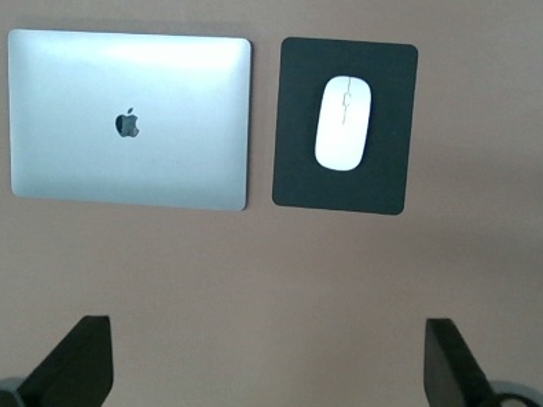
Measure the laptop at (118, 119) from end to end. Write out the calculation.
Physical size ≈ 30.5 cm
Endpoints: (9, 115), (247, 124)
Apparent size = √((247 − 9)² + (124 − 115)²) = 238 px
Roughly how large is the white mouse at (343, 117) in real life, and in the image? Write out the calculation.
Physical size ≈ 11.0 cm
Endpoints: (336, 169), (350, 78)
Apparent size = √((350 − 336)² + (169 − 78)²) = 92 px
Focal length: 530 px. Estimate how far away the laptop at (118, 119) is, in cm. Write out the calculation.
Depth = focal length × physical size / apparent size = 530 × 30.5 / 238 = 67.9 cm
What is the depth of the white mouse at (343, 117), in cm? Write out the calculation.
Depth = focal length × physical size / apparent size = 530 × 11.0 / 92 = 63.4 cm
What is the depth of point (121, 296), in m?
0.70
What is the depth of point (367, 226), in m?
0.67
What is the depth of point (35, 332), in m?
0.71
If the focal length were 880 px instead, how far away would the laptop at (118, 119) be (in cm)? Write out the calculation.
Depth = focal length × physical size / apparent size = 880 × 30.5 / 238 = 112.8 cm
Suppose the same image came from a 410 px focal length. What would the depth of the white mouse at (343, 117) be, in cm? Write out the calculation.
Depth = focal length × physical size / apparent size = 410 × 11.0 / 92 = 49.0 cm
